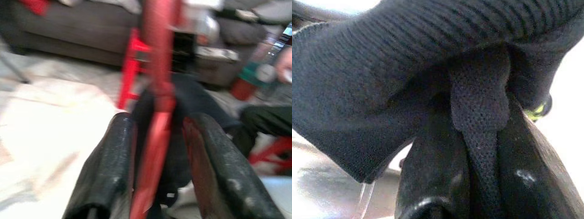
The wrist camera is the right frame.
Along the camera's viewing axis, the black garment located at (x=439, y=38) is 5.3 centimetres out.
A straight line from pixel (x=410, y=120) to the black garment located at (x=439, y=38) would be 4.9 centimetres long.
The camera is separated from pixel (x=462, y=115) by 5.9 centimetres.
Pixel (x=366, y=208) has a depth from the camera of 24.1 centimetres.
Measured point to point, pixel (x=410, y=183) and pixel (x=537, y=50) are 4.6 centimetres apart.
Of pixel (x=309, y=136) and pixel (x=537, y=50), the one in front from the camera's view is pixel (x=537, y=50).
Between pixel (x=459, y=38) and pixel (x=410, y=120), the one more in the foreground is pixel (x=459, y=38).
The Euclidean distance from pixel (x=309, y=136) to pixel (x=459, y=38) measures 7.3 centimetres.
